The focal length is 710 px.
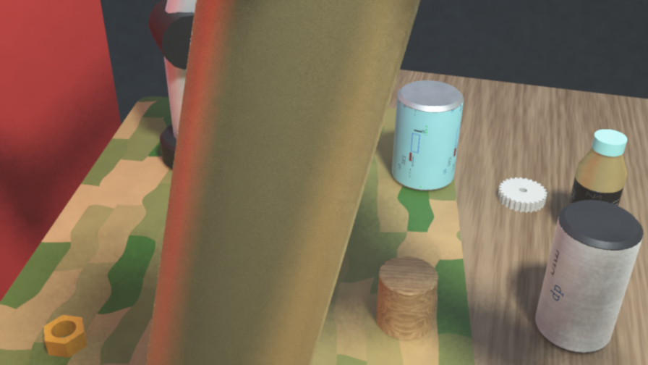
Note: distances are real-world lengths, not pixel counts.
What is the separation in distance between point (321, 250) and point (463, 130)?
0.726 metres

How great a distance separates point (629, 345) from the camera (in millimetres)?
633

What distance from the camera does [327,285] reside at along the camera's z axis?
0.279 m

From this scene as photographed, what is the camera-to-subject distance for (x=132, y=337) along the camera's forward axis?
2.082ft

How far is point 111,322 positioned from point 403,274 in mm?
269

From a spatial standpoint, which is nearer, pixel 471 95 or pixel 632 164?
pixel 632 164

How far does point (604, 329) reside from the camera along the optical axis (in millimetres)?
608

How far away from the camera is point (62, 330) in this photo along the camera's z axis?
633 mm

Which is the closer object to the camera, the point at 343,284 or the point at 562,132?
the point at 343,284

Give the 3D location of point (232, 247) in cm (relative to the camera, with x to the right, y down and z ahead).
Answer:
(-3.2, 2.3, 25.1)

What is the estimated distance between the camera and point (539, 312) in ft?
2.095

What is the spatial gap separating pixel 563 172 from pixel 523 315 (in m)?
0.269

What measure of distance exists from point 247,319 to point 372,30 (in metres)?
0.118

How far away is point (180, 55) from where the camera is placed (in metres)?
0.779

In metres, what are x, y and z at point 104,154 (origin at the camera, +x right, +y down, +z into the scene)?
(-0.275, -0.035, 0.896)

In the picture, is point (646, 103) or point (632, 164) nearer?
point (632, 164)

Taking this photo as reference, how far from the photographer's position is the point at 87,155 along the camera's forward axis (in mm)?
1244
